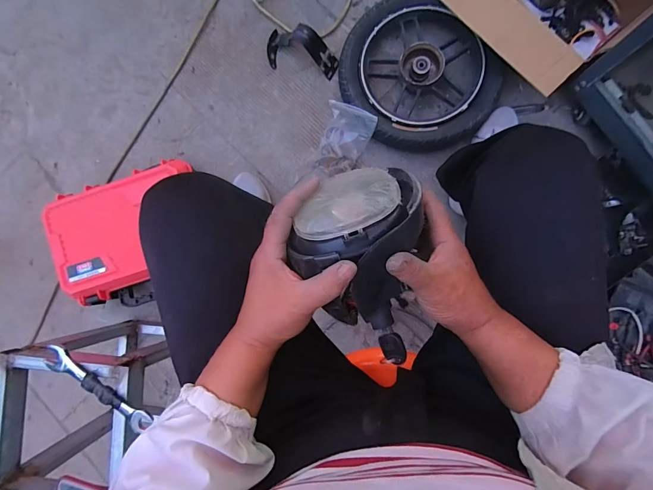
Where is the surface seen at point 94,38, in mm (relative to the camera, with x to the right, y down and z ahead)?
(-633, -561, 941)

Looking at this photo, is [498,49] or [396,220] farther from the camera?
[498,49]

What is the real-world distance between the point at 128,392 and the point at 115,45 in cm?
90.2

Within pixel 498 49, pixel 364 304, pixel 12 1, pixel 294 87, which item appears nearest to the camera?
pixel 364 304

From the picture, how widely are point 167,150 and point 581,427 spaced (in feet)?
3.102

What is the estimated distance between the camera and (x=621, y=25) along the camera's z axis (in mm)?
755

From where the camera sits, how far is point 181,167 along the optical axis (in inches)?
30.62

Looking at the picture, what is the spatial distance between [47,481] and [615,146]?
47.92 inches

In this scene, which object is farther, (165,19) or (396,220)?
(165,19)

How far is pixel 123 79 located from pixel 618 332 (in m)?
1.331

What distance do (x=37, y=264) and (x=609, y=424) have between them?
1.169 metres

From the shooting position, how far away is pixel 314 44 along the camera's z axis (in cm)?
77.2

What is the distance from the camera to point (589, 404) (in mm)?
253

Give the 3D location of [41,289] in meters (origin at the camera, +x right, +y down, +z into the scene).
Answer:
(-0.743, 0.116, 0.902)

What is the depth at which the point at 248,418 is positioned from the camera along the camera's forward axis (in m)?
0.294

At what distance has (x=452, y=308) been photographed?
0.979 feet

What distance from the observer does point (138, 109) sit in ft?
2.946

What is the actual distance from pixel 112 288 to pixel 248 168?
419mm

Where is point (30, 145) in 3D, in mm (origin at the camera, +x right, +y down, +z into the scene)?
(-803, -270, 937)

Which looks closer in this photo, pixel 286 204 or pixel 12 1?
pixel 286 204

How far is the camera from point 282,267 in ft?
0.960

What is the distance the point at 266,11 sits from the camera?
0.867 m

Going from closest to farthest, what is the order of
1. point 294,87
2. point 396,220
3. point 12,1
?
point 396,220 → point 294,87 → point 12,1
